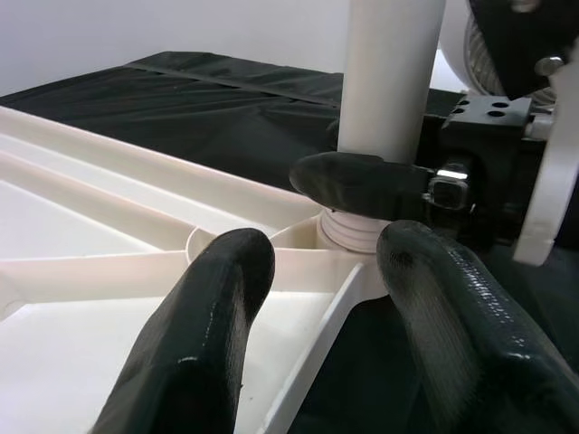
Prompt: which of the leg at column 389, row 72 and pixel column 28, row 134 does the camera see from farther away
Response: pixel column 28, row 134

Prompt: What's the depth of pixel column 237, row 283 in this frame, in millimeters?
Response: 72

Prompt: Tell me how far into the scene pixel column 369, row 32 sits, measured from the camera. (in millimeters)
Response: 122

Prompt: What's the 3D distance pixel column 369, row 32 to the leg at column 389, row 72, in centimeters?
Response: 1.5

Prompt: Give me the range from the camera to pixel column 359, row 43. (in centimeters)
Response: 12.6

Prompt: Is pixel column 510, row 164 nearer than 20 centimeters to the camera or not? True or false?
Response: True

